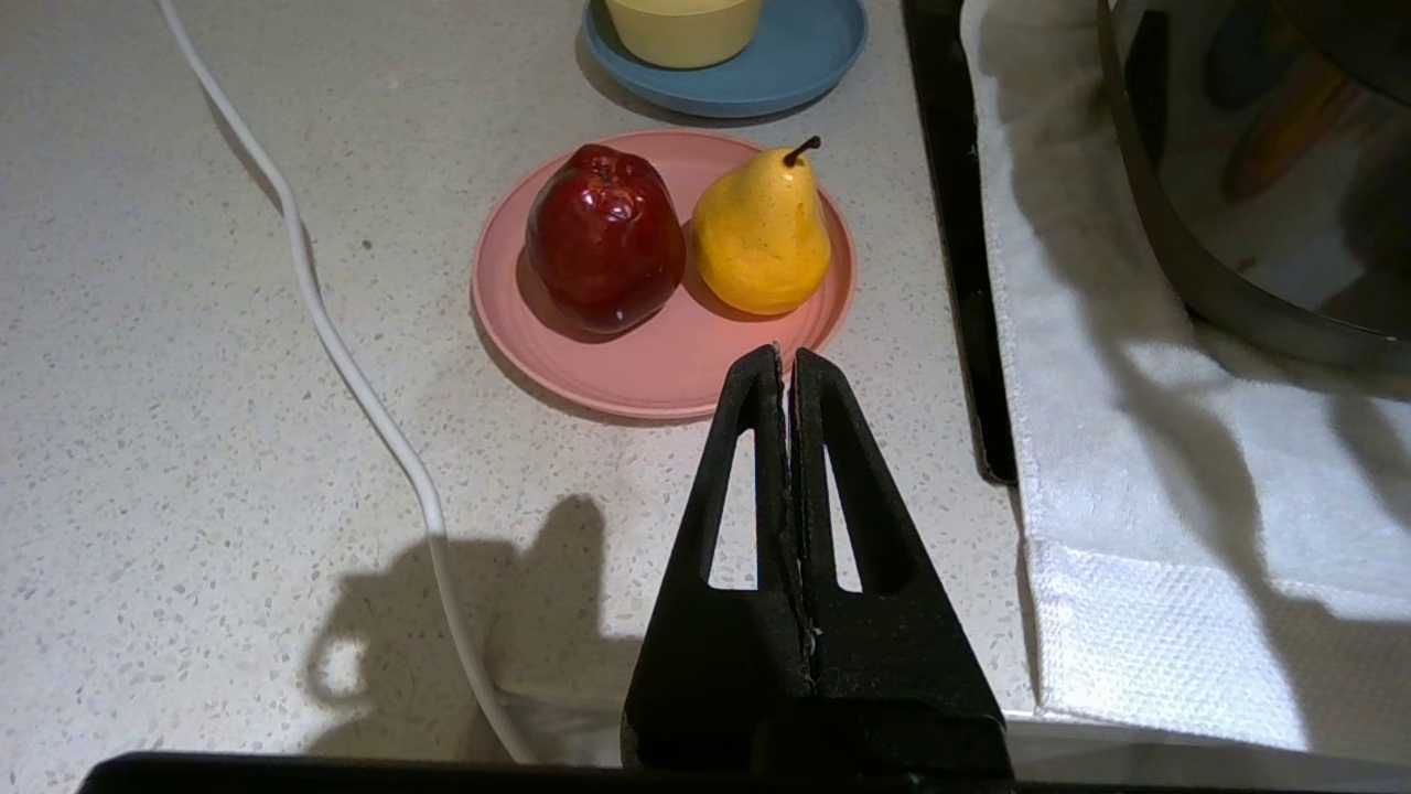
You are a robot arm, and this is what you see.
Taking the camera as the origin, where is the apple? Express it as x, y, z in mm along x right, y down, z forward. [-46, -72, 319]
